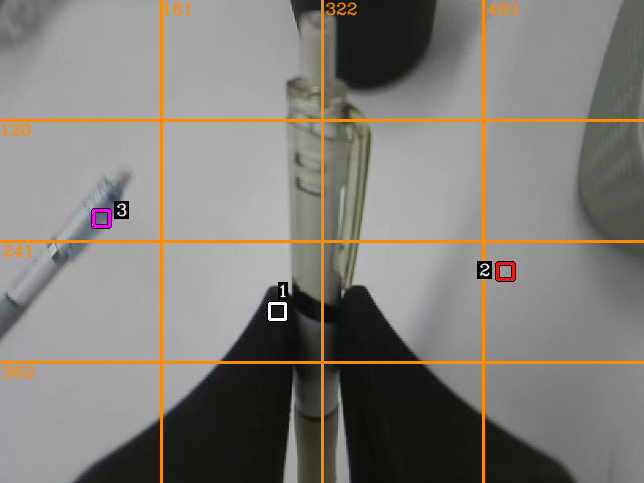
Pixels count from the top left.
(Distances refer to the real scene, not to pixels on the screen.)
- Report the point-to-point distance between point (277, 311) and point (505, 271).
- Straight line: 19 centimetres.
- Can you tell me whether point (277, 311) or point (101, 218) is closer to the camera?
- Point (277, 311) is closest.
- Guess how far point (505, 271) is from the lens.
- I'd estimate 26 centimetres.
